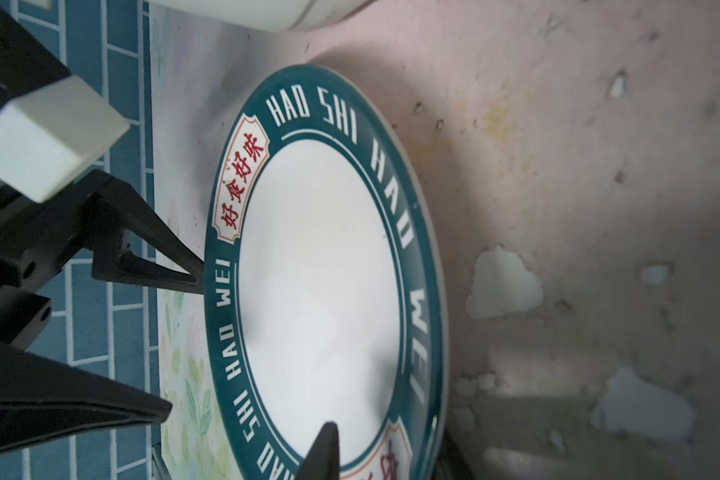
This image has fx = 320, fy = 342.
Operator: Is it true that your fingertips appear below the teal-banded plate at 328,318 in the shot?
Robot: Yes.
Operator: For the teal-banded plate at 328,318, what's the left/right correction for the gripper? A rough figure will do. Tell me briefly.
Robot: From here, 18 millimetres left.
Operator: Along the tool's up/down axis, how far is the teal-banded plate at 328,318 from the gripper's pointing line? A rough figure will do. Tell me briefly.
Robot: Roughly 11 millimetres up.
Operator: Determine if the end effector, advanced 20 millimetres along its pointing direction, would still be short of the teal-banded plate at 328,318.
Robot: Yes.
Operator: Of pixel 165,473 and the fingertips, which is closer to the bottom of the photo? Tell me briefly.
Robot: Pixel 165,473 is closer to the bottom edge than the fingertips.
